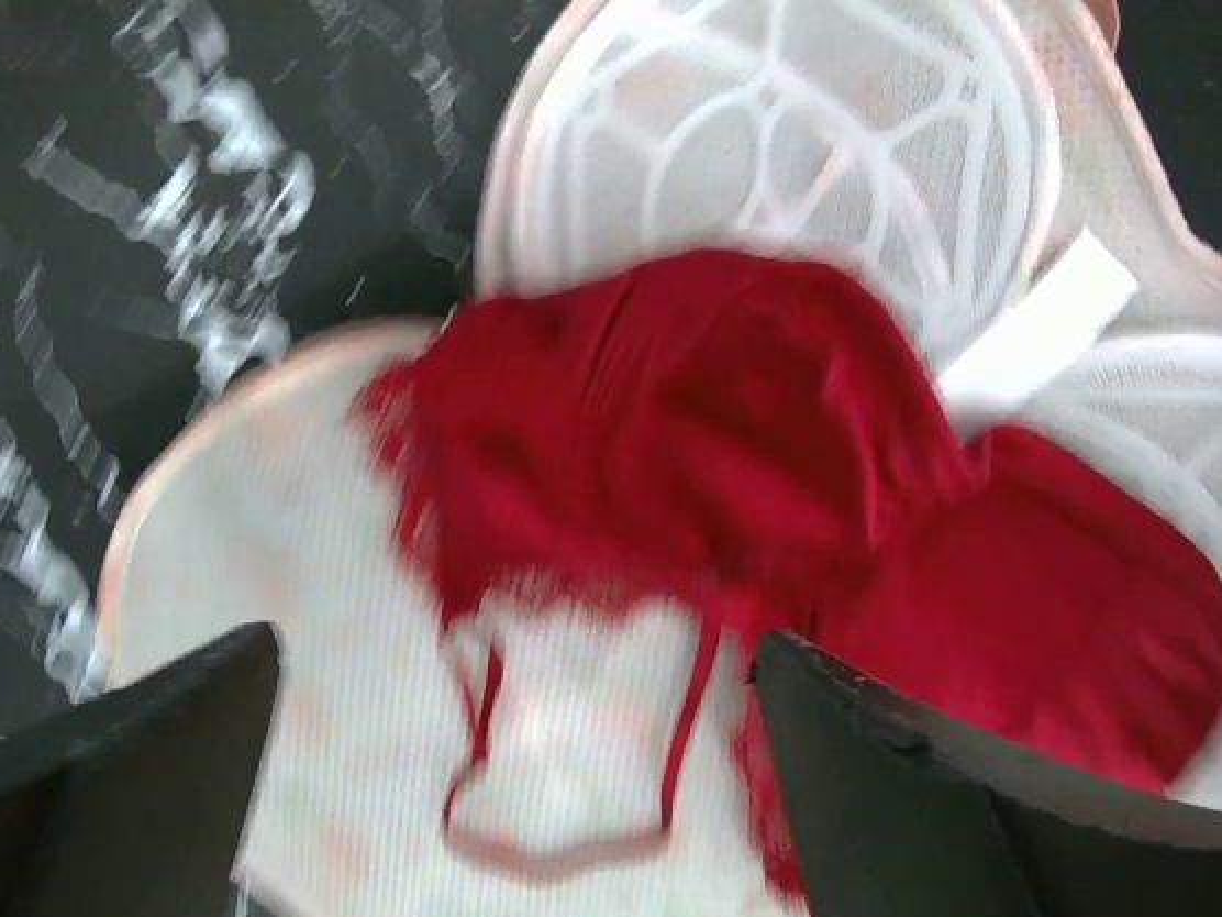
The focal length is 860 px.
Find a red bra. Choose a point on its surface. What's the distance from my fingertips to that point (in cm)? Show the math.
Where the fingertips would meet: at (519, 647), depth ~ 14.9 cm
Red bra: at (711, 429), depth ~ 24.1 cm
Ahead = object depth - fingertip depth = 24.1 - 14.9 = 9.2 cm
Right of the fingertips ~ 5.3 cm
Down from the fingertips ~ -4.9 cm
Straight-line distance = sqrt(ahead**2 + right**2 + down**2) = sqrt(9.2**2 + 5.3**2 + (-4.9)**2) = 11.7 cm
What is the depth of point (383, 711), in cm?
29.4
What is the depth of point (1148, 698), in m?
0.240
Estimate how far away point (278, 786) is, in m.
0.300
